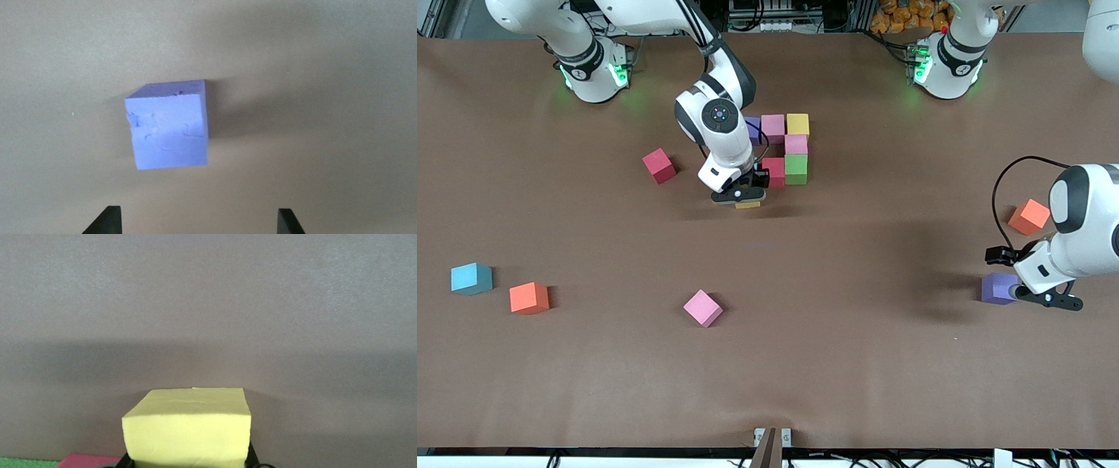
The displacement from the fingertips to the purple block at (170,126) in the end-effector frame is 26mm left, 55mm up and 51mm forward.
